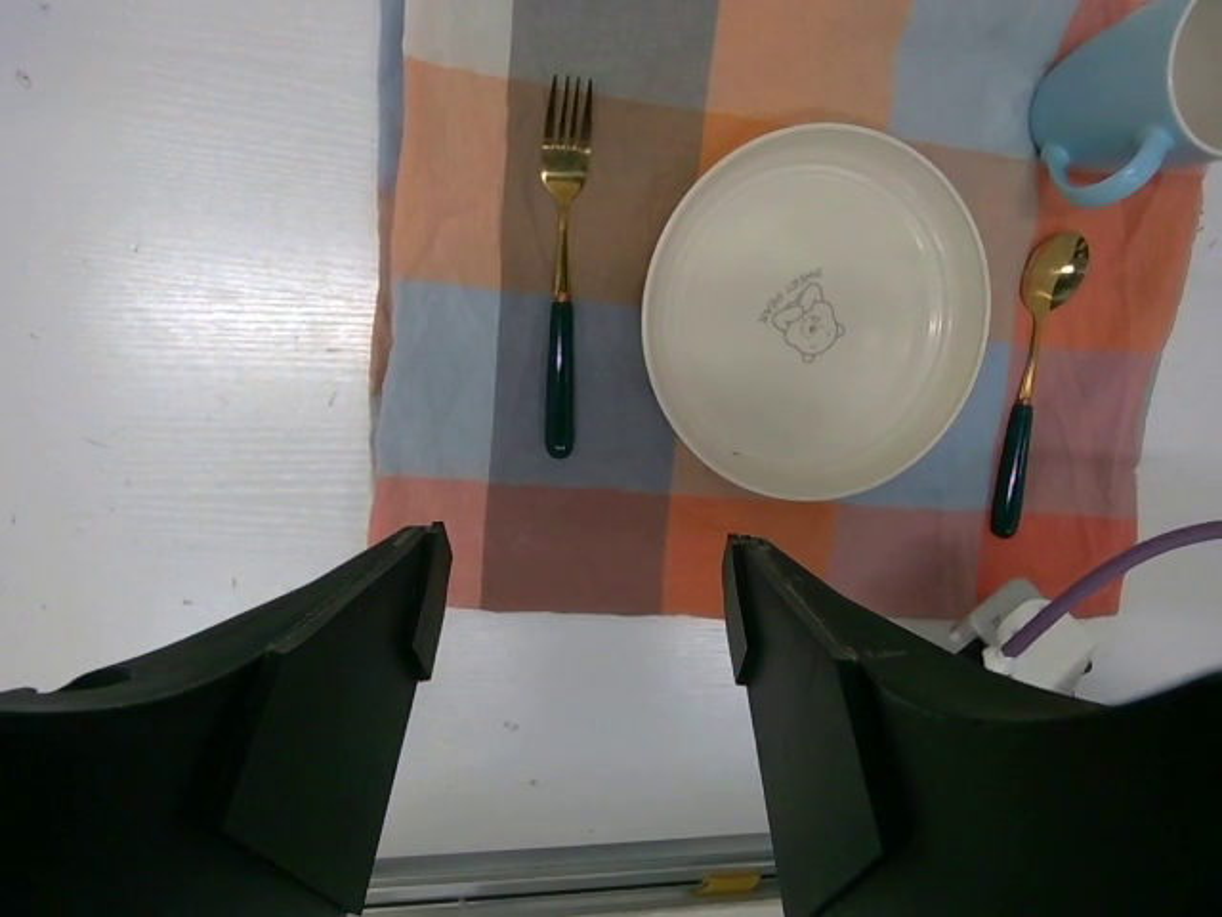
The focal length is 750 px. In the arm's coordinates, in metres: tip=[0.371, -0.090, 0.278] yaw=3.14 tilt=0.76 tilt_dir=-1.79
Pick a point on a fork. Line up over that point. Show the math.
Fork: pixel (569, 106)
Going straight down, the gripper lands at: (506, 428)
Offset right in the image ≈ 0.033 m
Offset up in the image ≈ 0.161 m
Image right, in the arm's axes = (cos(yaw), sin(yaw)) = (cos(3.14), sin(3.14)) = (-1.000, 0.002)
Image up, in the arm's axes = (-sin(yaw), cos(yaw)) = (-0.002, -1.000)
Move = offset right * image right + offset up * image up = 0.033 * (-1.000, 0.002) + 0.161 * (-0.002, -1.000) = (-0.033, -0.161) m
New position = tip + move = (0.371, -0.090) + (-0.033, -0.161) = (0.338, -0.251) m
Distance to move = sqrt((-0.033)^2 + (-0.161)^2) = 0.164 m
Lined up before moving (within 0.02 m)? 0.164 >= 0.02, so no
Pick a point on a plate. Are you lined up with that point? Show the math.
Plate: pixel (816, 316)
Going straight down, the gripper lands at: (506, 428)
Offset right in the image ≈ 0.173 m
Offset up in the image ≈ 0.060 m
Image right, in the arm's axes = (cos(yaw), sin(yaw)) = (cos(3.14), sin(3.14)) = (-1.000, 0.002)
Image up, in the arm's axes = (-sin(yaw), cos(yaw)) = (-0.002, -1.000)
Move = offset right * image right + offset up * image up = 0.173 * (-1.000, 0.002) + 0.060 * (-0.002, -1.000) = (-0.173, -0.060) m
New position = tip + move = (0.371, -0.090) + (-0.173, -0.060) = (0.198, -0.150) m
Distance to move = sqrt((-0.173)^2 + (-0.060)^2) = 0.183 m
Lined up (within 0.02 m)? 0.183 >= 0.02, so no
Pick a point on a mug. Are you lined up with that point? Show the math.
Mug: pixel (1131, 106)
Going straight down, the gripper lands at: (506, 428)
Offset right in the image ≈ 0.291 m
Offset up in the image ≈ 0.155 m
Image right, in the arm's axes = (cos(yaw), sin(yaw)) = (cos(3.14), sin(3.14)) = (-1.000, 0.002)
Image up, in the arm's axes = (-sin(yaw), cos(yaw)) = (-0.002, -1.000)
Move = offset right * image right + offset up * image up = 0.291 * (-1.000, 0.002) + 0.155 * (-0.002, -1.000) = (-0.291, -0.154) m
New position = tip + move = (0.371, -0.090) + (-0.291, -0.154) = (0.080, -0.244) m
Distance to move = sqrt((-0.291)^2 + (-0.154)^2) = 0.329 m
Lined up (within 0.02 m)? 0.329 >= 0.02, so no
